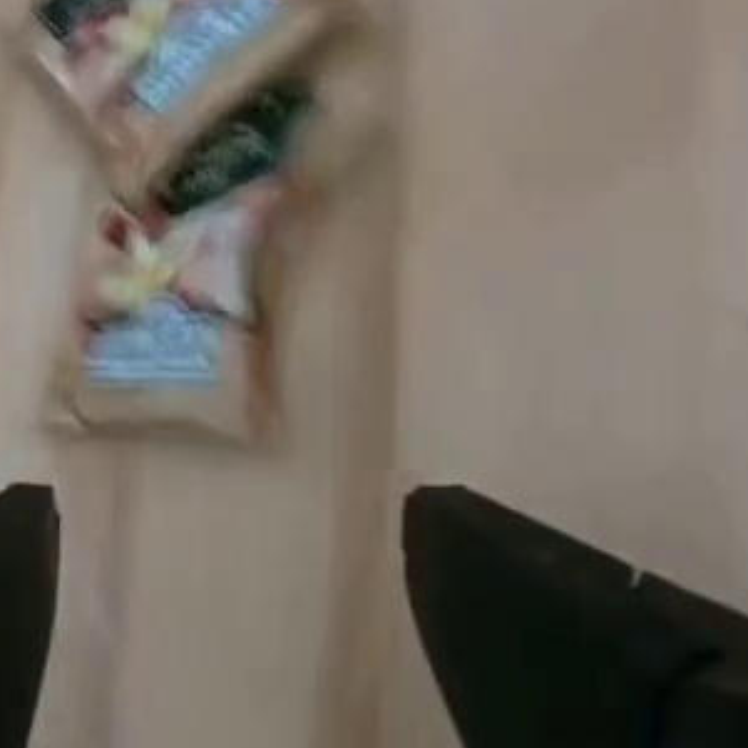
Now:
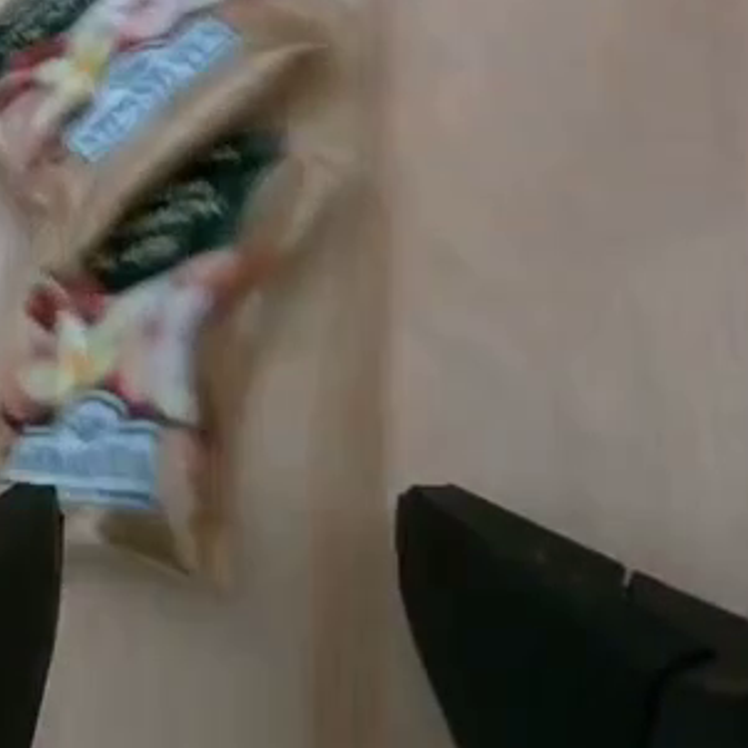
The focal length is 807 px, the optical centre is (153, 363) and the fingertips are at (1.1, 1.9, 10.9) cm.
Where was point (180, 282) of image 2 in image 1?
[231, 207]
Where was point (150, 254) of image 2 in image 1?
[205, 183]
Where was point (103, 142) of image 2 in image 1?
[162, 89]
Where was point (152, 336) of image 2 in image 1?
[209, 250]
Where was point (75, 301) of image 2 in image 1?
[143, 226]
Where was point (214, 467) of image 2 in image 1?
[263, 352]
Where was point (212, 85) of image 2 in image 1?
[255, 42]
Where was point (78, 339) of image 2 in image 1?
[145, 254]
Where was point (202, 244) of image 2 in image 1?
[249, 174]
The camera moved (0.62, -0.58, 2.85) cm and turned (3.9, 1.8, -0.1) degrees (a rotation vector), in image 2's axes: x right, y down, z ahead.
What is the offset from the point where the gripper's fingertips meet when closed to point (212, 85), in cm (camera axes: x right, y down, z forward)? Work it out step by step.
Same point in image 1: (255, 42)
Lens distortion: small
With the camera's turn undone = (255, 42) rotated by (-3.9, -1.8, 0.1) degrees = (228, 105)
Parallax in y = 105 - 85 = 20 px
Pixels from centre = 105 - 363 = -258 px
Depth = (focal length * move down - pixels from centre * move ahead) / parallax = (807 * (-0.58) - (-258) * 2.85) / 20 = (-468.06 - (-735.3)) / 20 = 267.24 / 20 = 13.4 cm
Right of the camera = (x - centre x) * depth / focal length = (212 - 153) * 13.4 / 807 = 1.0 cm
Down from the camera = (y - centre y) * depth / focal length = (85 - 363) * 13.4 / 807 = -4.6 cm
Offset = (right, down, depth) - fingertips = (1.0, -4.6, 13.4) - (1.1, 1.9, 10.9) = (-0.1, -6.5, 2.5) cm
Would the fingertips close on that exact spot? no
